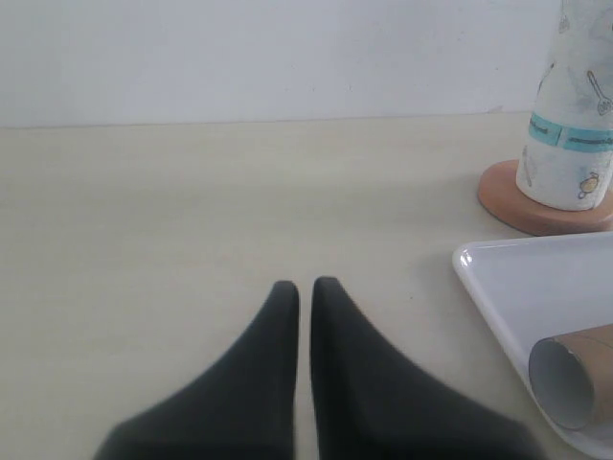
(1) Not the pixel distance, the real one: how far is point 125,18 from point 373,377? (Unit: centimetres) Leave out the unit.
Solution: 62.6
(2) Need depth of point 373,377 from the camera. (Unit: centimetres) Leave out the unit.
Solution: 7.2
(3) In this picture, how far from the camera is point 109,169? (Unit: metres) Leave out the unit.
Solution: 0.567
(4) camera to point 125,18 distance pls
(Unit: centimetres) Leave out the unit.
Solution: 59.1
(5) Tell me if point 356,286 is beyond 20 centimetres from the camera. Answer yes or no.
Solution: yes
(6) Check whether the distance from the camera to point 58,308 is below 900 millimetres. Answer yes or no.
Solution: yes
